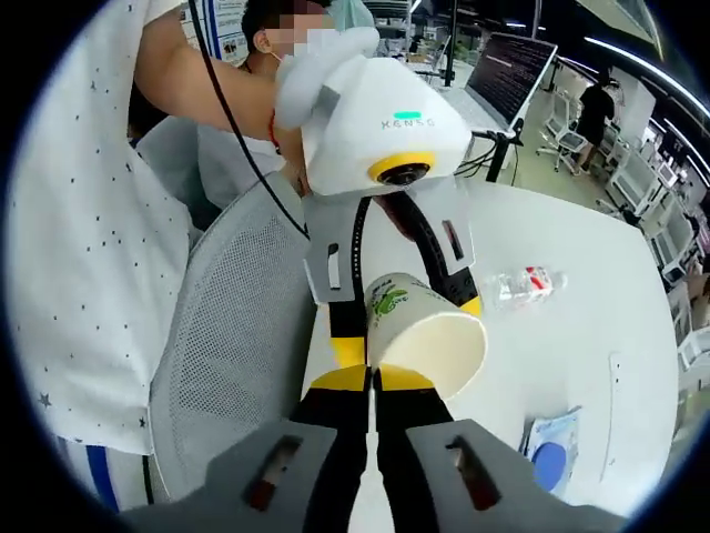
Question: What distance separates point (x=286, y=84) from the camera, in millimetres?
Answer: 64 millimetres

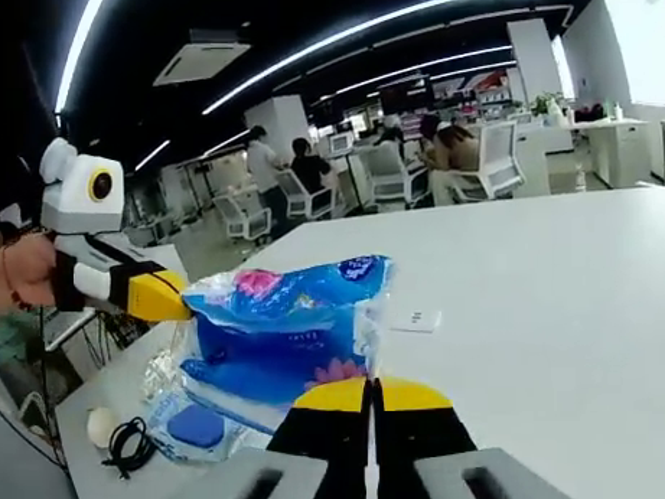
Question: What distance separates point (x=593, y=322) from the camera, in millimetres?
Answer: 292 millimetres

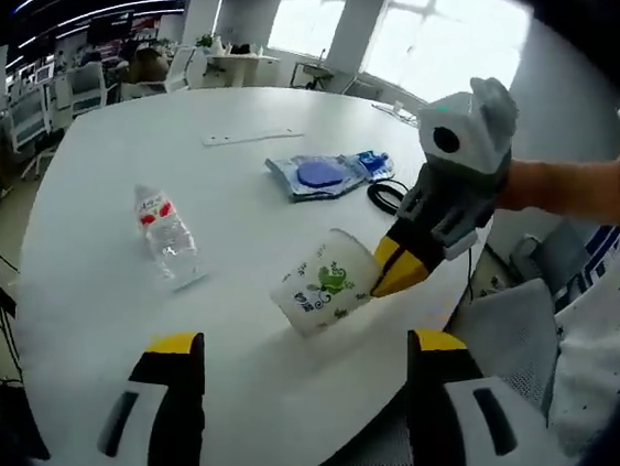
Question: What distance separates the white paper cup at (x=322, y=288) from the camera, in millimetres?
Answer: 170 millimetres

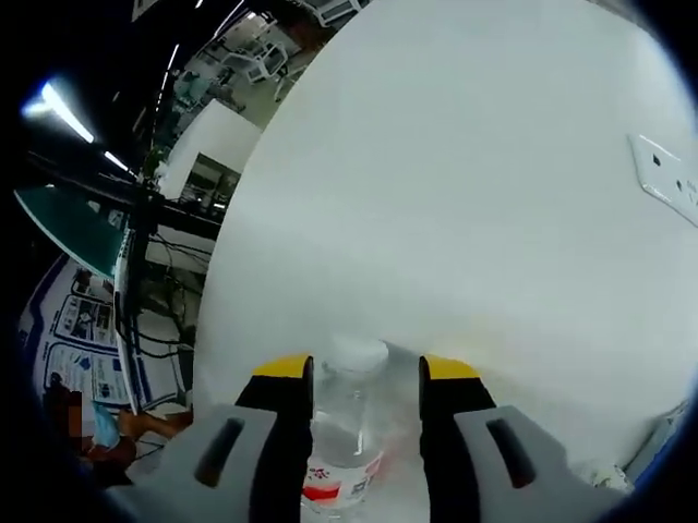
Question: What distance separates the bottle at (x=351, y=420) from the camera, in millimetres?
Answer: 134 millimetres

